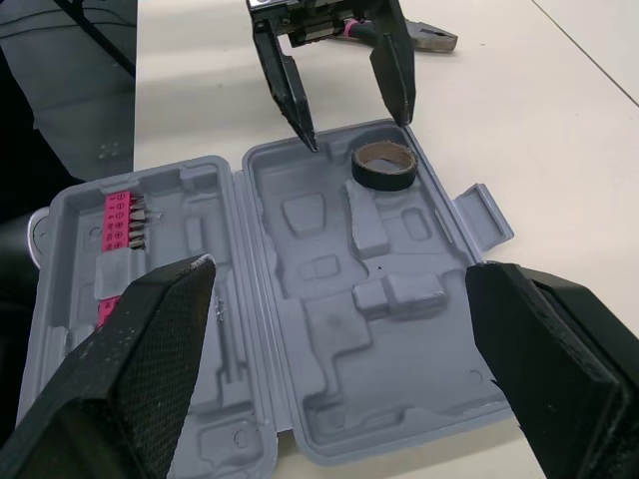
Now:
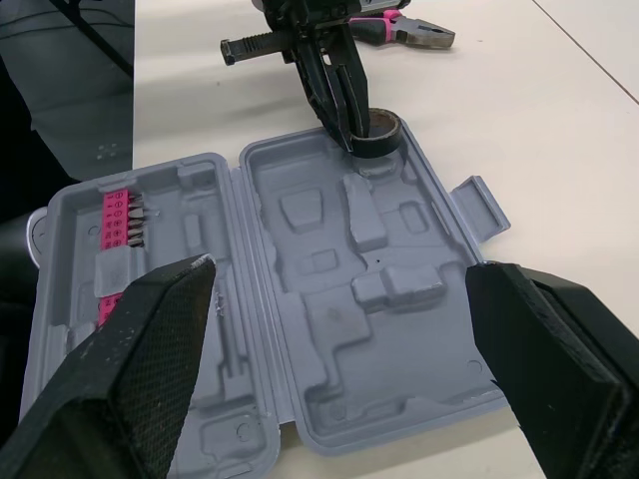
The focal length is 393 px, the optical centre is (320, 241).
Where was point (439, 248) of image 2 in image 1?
[442, 256]
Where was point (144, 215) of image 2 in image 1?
[145, 217]
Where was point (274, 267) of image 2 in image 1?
[274, 273]
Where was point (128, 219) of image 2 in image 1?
[129, 220]
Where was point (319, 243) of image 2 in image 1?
[321, 249]
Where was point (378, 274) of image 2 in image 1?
[380, 282]
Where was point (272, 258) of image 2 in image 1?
[272, 264]
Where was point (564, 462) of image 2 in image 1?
on the gripper
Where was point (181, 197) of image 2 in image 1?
[183, 199]
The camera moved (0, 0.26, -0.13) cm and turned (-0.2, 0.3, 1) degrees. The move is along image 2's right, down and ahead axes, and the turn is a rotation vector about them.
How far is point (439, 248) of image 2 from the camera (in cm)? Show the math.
Same point in image 1: (442, 256)
Lens distortion: small
With the camera's turn undone = (442, 256) rotated by (0.2, -0.3, -1) degrees = (440, 252)
Shift in y = 252 - 248 = 4 px, too small to triangulate
Depth by eye: about 23.3 cm
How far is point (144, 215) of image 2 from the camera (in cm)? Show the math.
Same point in image 1: (145, 217)
Lens distortion: small
With the camera's turn undone = (145, 217) rotated by (0.2, -0.3, -1) degrees = (142, 219)
Shift in y = 219 - 215 = 4 px, too small to triangulate
Depth by eye: about 26.1 cm
